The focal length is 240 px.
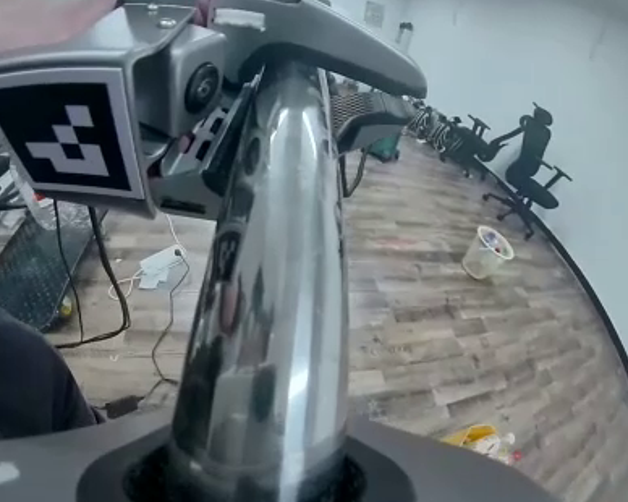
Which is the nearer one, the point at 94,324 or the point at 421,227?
the point at 94,324

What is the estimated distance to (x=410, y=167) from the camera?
2687mm

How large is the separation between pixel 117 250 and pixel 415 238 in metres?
1.836

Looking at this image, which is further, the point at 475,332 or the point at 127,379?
the point at 475,332

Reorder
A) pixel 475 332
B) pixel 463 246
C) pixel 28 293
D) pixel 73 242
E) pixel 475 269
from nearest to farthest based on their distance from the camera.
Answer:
pixel 28 293, pixel 73 242, pixel 475 332, pixel 475 269, pixel 463 246

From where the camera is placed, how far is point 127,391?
60.2cm

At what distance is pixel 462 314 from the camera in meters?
1.287

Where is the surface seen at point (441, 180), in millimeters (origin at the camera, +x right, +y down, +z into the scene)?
(1402, -778, 2655)

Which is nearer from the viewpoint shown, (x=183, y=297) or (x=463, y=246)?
(x=183, y=297)

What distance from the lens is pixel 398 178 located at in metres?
2.360

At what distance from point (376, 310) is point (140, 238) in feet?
4.257

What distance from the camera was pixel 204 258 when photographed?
1.125 metres

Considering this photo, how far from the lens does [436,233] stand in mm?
1800

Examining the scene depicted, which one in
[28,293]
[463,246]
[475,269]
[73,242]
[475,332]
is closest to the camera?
[28,293]

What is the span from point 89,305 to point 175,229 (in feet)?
2.031

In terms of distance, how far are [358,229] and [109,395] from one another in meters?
1.571

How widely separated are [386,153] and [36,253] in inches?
115.12

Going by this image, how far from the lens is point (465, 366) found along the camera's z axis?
105.6 cm

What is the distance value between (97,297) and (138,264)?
0.257 meters

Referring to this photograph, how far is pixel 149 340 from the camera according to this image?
0.759m

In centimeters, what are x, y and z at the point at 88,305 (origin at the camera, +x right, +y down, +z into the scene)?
(-98.4, 21.7, 76.5)

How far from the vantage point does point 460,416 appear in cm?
87.2

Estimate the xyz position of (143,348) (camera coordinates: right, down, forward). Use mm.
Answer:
(-639, 368, 728)
